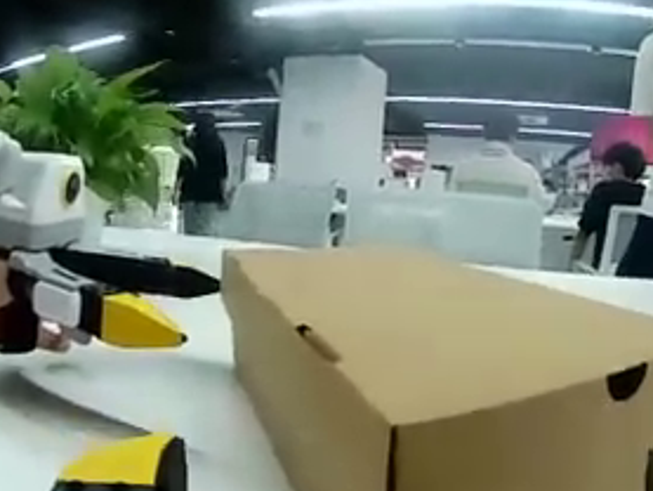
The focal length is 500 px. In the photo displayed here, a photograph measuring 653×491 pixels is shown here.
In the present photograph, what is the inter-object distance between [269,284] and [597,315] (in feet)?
0.51

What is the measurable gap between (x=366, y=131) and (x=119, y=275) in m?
4.59

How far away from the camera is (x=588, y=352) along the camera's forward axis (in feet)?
0.47

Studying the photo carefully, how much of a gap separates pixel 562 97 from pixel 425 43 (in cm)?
148.6

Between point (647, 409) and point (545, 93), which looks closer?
point (647, 409)

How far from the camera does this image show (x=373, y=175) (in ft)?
15.53

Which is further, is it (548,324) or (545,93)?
(545,93)

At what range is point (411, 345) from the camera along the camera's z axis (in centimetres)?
15.4

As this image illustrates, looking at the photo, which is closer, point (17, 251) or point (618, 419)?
point (618, 419)

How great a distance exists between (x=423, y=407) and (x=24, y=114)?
0.68 m

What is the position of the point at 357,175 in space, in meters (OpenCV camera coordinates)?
(0.291, -0.666, 4.729)

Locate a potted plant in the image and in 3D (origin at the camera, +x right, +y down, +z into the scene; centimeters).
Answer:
[90,126], at (-33.3, -16.0, 62.4)

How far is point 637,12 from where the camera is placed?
3.04 meters

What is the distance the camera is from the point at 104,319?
251 millimetres

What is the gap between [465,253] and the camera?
100.2cm

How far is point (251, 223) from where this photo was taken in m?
1.53

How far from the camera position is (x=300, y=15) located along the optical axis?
154.21 inches

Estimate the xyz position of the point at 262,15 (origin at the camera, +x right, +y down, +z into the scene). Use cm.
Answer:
(-60.0, -198.4, 397.9)

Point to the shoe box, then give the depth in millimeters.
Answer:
(467, 409), 108 millimeters
